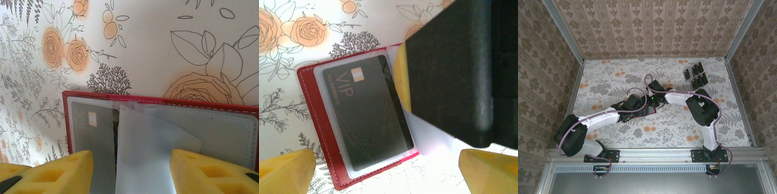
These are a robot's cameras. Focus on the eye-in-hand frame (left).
[request] In this picture, how far from the camera is the holder seen at (162, 102)?
[A] 4.7 centimetres
[B] 9.5 centimetres
[reply] [B]
[request] how much farther is pixel (7, 95) compared to pixel (201, 178)
[A] 19.6 centimetres
[B] 33.6 centimetres
[reply] [A]
[request] Taking 3.3 centimetres as the threshold, is pixel (249, 20) beyond it from the camera?
[A] Yes
[B] No
[reply] [A]
[request] Depth of pixel (219, 101) from the viewer?
[A] 7.9 centimetres
[B] 1.8 centimetres
[C] 3.8 centimetres
[D] 16.3 centimetres
[reply] [A]
